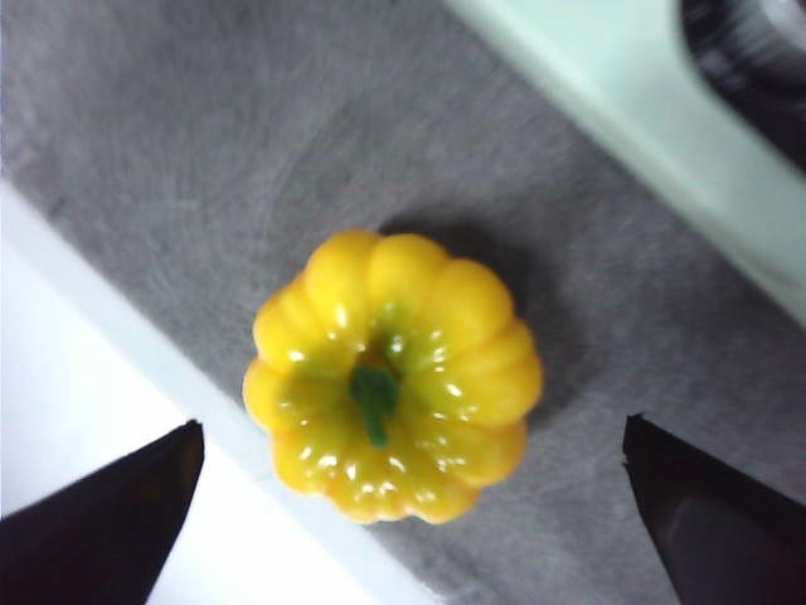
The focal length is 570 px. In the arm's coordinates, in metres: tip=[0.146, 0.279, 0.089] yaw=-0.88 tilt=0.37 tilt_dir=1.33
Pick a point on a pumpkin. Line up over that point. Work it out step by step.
Pumpkin: pixel (392, 374)
Where the gripper would land: (434, 412)
Gap right in the image ~ -0.011 m
Gap up in the image ~ 0.010 m
Image right, in the arm's axes = (cos(yaw), sin(yaw)) = (cos(-0.88), sin(-0.88)) = (0.637, -0.771)
Image up, in the arm's axes = (-sin(yaw), cos(yaw)) = (0.771, 0.637)
Move = gap right * image right + gap up * image up = -0.011 * (0.637, -0.771) + 0.010 * (0.771, 0.637) = (0.001, 0.015) m
New position = tip + move = (0.146, 0.279) + (0.001, 0.015) = (0.147, 0.294) m
Length of the move = sqrt(0.001**2 + 0.015**2) = 0.015 m
Lined up before moving (within 0.02 m)? 0.015 < 0.02, so yes
